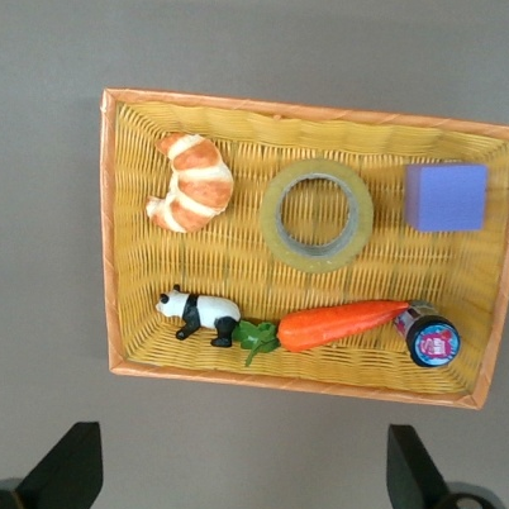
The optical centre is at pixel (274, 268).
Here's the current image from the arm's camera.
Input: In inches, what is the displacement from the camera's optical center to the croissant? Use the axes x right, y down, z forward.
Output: (-2.8, -3.2, 18.5)
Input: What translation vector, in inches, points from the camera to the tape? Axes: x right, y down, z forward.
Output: (1.3, -0.4, 19.2)
